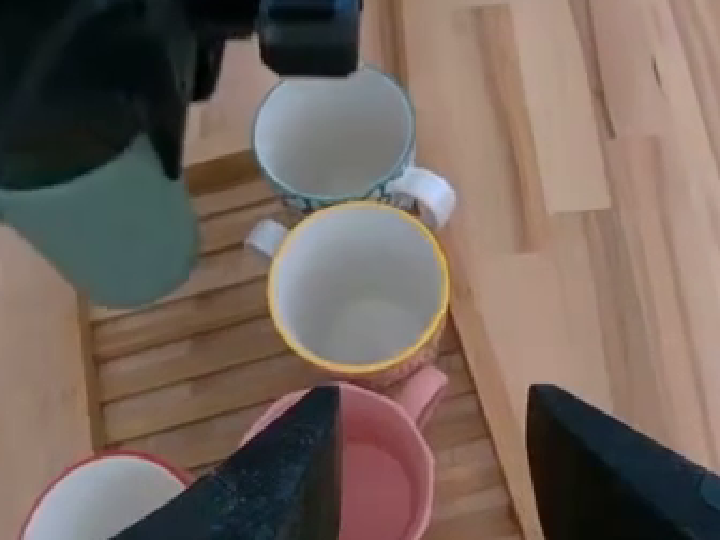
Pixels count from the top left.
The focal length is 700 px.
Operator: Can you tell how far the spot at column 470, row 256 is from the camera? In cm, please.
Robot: 44.4 centimeters
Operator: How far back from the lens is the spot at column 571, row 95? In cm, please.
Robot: 48.4 centimeters
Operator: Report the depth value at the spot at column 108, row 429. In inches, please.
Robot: 16.8 inches
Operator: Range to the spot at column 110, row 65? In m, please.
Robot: 0.197 meters
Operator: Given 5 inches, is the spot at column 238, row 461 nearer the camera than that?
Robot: Yes
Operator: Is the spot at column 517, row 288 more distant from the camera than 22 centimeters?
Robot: Yes
